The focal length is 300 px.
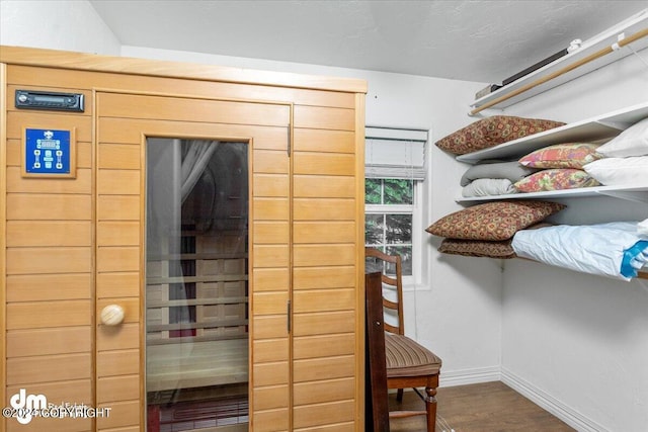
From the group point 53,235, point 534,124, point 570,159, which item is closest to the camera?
point 53,235

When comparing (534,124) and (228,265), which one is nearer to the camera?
(228,265)

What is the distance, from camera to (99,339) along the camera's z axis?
109 centimetres

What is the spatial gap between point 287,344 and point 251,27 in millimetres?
1759

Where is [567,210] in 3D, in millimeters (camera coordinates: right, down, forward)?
(1622, -34, 2021)

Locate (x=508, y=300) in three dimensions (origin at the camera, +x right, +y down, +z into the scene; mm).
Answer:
(1539, 708, 2527)

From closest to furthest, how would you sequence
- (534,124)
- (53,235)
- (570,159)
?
(53,235) → (570,159) → (534,124)

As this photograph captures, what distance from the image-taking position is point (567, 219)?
2.03m

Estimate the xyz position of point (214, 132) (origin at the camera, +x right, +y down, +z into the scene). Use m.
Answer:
(-0.42, -0.32, 1.17)

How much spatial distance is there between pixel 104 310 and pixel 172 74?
89cm

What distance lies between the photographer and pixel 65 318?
3.52 feet

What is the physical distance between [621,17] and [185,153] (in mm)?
2375

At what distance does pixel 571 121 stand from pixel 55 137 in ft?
9.10

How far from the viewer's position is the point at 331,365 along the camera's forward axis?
1.25 metres

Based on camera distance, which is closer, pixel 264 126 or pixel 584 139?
pixel 264 126

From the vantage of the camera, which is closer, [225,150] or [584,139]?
[225,150]

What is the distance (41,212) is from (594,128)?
2.52 m

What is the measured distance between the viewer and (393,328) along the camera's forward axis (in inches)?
91.4

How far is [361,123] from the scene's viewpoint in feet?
4.22

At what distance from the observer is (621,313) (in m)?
1.73

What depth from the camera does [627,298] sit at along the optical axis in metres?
1.70

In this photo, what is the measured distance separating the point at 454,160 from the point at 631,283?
4.38ft

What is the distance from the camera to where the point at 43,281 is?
1062 millimetres
